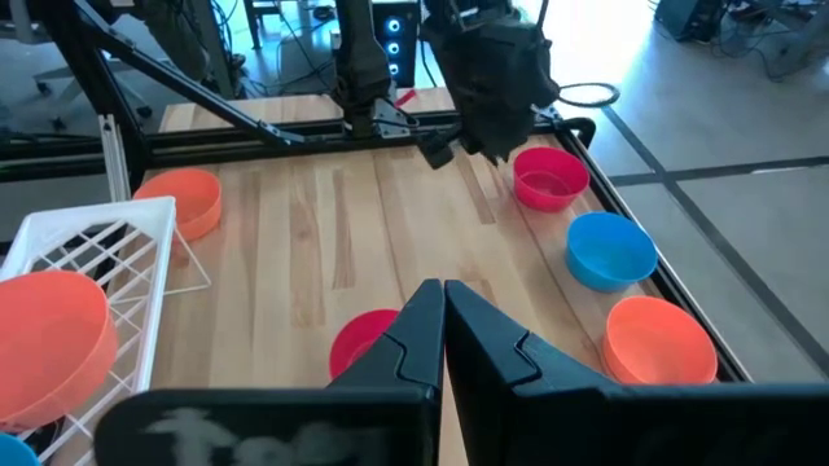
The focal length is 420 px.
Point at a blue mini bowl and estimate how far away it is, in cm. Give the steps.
Location: (612, 250)
Edges: (566, 252), (656, 252)
Size in the image = 656 − 566 = 90 px
Actual size ≈ 11.9 cm
Distance from the camera = focal length × actual size ÷ size in the image = 420 × 11.9 ÷ 90 = 55.5 cm
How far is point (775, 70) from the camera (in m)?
2.821
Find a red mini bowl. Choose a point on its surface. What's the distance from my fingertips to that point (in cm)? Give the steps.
Where the fingertips would meet: pixel (454, 303), depth ≈ 10.9 cm
Red mini bowl: pixel (360, 332), depth ≈ 48.8 cm
Forward = object depth − fingertip depth = 48.8 − 10.9 = 37.9 cm
Right of the fingertips ≈ -7.1 cm
Down from the fingertips ≈ 9.8 cm
Straight-line distance = √(forward² + right² + down²) = √(37.9² + (-7.1)² + 9.8²) = 39.8 cm
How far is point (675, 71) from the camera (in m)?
2.868
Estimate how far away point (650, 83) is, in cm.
275.4
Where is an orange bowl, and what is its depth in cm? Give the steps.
Location: (58, 337)
Edges: (58, 271), (58, 417)
Size in the image = 417 − 271 = 146 px
Actual size ≈ 11.0 cm
Distance from the camera = focal length × actual size ÷ size in the image = 420 × 11.0 ÷ 146 = 31.6 cm
